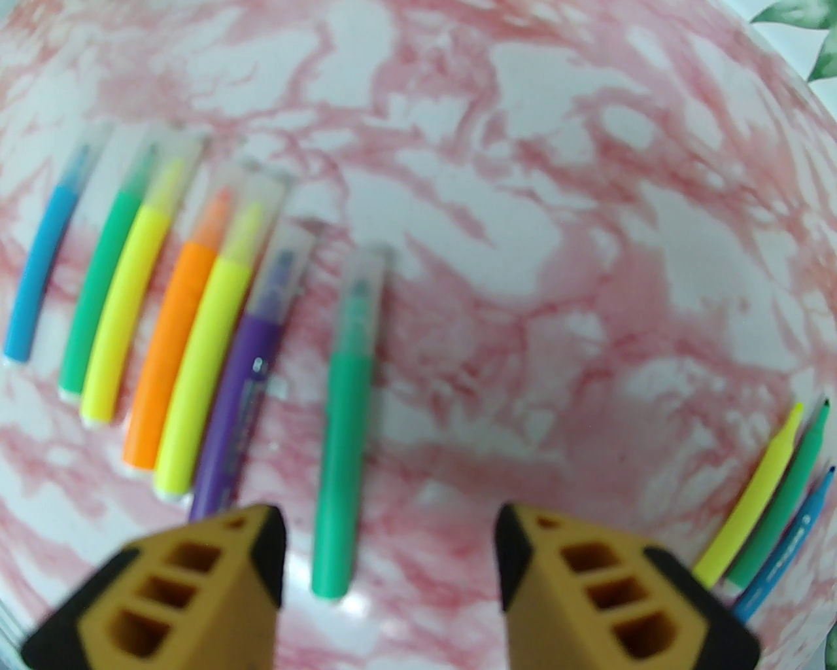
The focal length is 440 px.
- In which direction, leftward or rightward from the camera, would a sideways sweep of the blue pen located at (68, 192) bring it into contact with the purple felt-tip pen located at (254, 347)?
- rightward
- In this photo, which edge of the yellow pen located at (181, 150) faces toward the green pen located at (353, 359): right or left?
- right
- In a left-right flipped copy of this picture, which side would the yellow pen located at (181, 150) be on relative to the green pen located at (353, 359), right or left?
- right
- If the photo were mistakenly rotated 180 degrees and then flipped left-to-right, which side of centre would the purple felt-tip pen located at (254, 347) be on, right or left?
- left
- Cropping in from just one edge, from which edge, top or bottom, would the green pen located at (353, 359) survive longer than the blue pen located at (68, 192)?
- top
